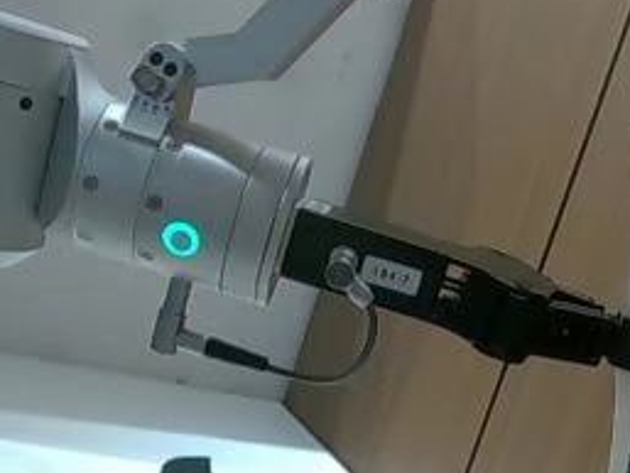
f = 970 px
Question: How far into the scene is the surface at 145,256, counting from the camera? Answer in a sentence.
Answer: The depth of the surface at 145,256 is 35.6 cm.

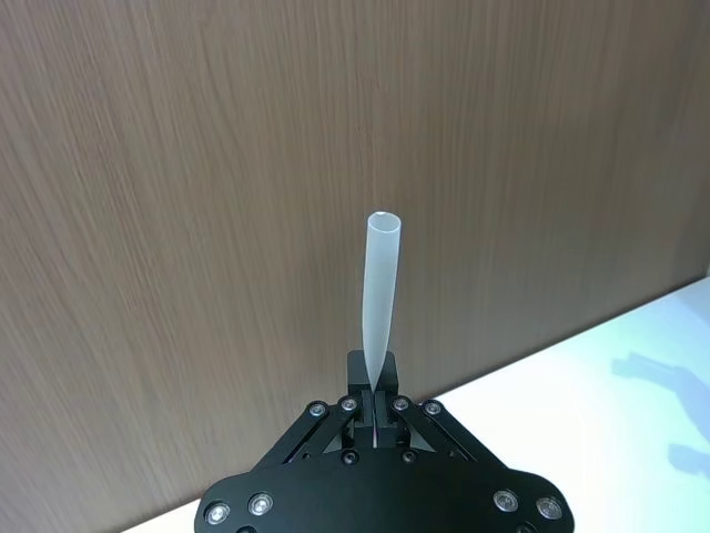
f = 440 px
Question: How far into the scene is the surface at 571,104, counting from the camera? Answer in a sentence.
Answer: The depth of the surface at 571,104 is 40.4 cm.

